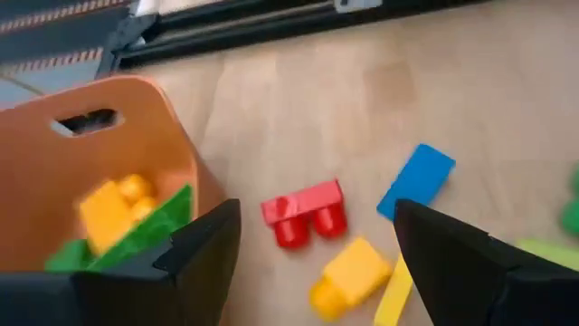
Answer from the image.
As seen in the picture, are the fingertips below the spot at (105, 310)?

No.

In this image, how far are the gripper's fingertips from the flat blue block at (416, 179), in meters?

0.140 m.

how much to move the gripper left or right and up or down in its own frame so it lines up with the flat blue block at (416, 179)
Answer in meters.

Right 0.084 m; down 0.030 m.

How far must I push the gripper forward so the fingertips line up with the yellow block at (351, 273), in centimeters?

6.1 cm.

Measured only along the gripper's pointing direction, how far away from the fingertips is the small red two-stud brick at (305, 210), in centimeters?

9.9 cm.

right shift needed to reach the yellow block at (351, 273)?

Yes.

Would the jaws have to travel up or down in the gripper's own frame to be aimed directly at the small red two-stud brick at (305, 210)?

Down.

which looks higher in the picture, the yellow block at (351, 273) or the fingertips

The fingertips.

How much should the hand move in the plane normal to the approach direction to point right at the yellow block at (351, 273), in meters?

Right 0.029 m; down 0.077 m.

